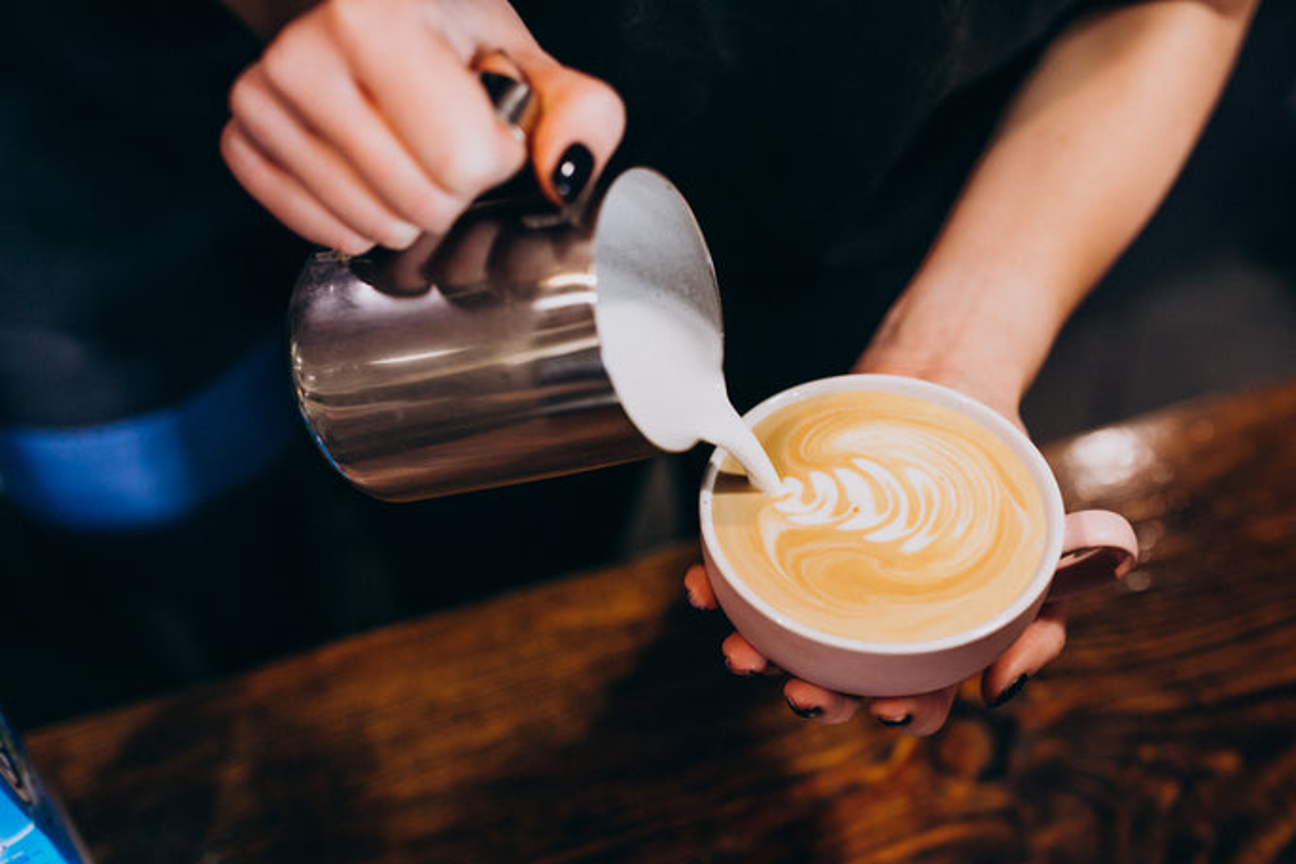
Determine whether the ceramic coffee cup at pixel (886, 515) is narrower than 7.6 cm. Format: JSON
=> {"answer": false}
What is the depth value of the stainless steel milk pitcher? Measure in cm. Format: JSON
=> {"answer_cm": 30.5}
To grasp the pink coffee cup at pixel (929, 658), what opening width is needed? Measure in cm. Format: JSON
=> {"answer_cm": 11.8}
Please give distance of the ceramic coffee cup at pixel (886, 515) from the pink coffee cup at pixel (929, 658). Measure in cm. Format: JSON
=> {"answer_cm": 6.7}
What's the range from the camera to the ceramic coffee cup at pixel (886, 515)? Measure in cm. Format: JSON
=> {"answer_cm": 37.9}
